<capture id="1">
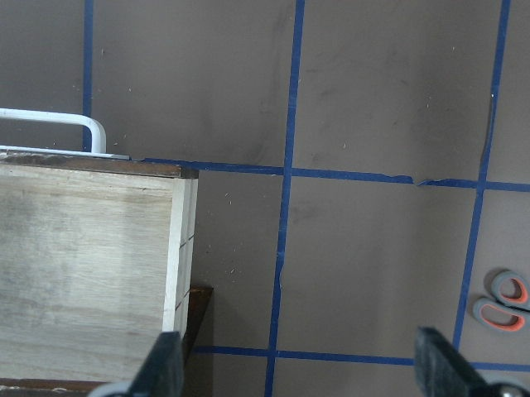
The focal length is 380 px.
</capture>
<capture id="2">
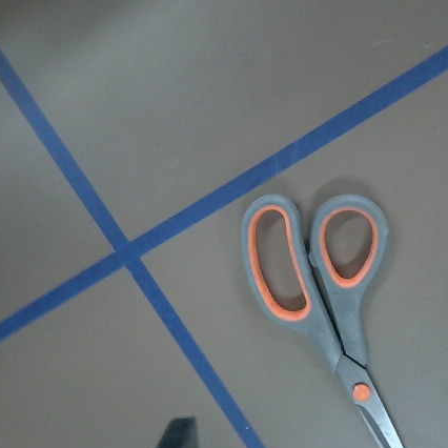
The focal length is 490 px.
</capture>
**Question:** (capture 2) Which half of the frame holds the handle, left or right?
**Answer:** Right

